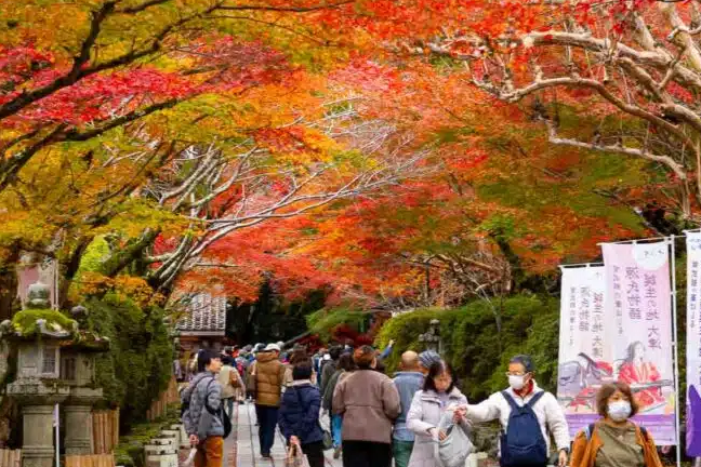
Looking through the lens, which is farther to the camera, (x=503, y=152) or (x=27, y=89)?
(x=503, y=152)

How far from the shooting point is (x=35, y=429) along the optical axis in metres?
13.8

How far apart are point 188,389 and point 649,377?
4.85 meters

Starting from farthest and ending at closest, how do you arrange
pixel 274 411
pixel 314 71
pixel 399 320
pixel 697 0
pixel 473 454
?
pixel 399 320 > pixel 274 411 > pixel 473 454 > pixel 697 0 > pixel 314 71

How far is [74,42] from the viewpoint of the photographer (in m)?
9.49

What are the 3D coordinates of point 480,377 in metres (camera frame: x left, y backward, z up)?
(-2.66, -26.57, -2.96)

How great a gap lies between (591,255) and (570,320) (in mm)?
7388

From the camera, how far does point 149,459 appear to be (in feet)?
59.9

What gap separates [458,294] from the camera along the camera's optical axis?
39343 millimetres

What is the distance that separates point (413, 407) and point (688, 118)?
16.0ft

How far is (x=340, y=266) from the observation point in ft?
108

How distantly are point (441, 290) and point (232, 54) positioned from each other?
27.7 metres

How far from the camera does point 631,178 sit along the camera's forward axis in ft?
63.0

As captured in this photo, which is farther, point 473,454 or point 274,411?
point 274,411

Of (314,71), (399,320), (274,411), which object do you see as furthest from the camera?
(399,320)

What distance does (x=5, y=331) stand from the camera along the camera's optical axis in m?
14.2

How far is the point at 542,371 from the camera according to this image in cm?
2060

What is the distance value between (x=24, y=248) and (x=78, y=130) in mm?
2524

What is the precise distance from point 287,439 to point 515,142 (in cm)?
804

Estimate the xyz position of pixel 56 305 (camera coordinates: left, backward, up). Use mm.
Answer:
(4367, -18992, -1068)

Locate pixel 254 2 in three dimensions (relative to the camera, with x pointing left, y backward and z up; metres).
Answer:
(0.74, -9.93, 1.77)

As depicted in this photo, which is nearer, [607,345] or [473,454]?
[607,345]

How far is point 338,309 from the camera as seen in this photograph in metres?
45.8
